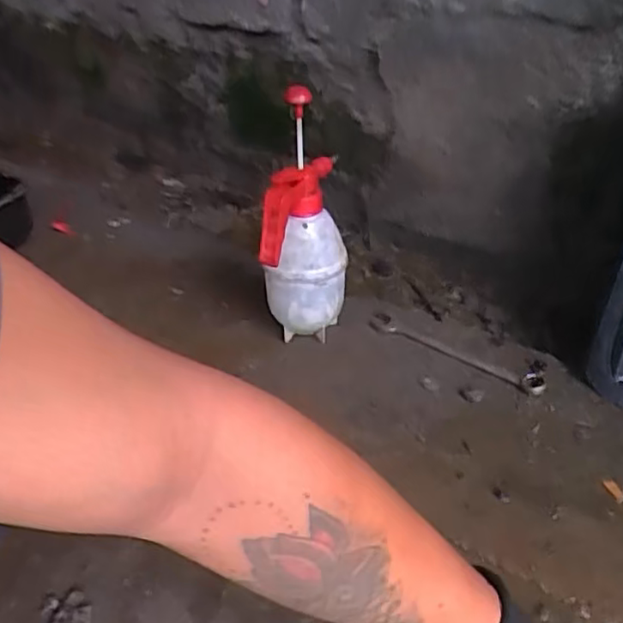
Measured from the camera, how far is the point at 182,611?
59.7cm

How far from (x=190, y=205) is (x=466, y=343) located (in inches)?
28.67

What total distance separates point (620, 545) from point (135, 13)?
1.302 metres

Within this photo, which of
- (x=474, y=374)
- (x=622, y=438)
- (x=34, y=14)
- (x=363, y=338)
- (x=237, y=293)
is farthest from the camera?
(x=34, y=14)

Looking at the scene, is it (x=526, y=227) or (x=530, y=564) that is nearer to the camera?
(x=530, y=564)

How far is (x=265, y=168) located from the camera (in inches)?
54.30

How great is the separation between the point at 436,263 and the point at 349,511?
3.244 feet

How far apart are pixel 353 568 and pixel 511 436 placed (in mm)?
521

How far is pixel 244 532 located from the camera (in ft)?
0.878

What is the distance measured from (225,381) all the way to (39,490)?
88mm

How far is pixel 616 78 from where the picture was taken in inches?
35.88

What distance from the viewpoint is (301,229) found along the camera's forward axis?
0.829m

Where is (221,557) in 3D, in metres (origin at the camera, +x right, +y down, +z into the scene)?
(-0.038, 0.105, 0.276)

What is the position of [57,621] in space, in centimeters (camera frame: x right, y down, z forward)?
(-22.8, 27.7, 57.7)

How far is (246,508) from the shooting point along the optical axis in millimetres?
262

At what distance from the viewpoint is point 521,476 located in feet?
2.300

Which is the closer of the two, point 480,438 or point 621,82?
point 480,438

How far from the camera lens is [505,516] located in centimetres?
66.6

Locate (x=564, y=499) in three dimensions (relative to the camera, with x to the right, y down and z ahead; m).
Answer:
(0.266, 0.198, 0.678)

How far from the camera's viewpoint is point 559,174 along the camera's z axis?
1.048m

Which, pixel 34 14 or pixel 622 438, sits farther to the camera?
pixel 34 14

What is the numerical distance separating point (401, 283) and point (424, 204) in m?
0.145

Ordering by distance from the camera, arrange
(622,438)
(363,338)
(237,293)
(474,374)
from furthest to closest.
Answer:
(237,293)
(363,338)
(474,374)
(622,438)
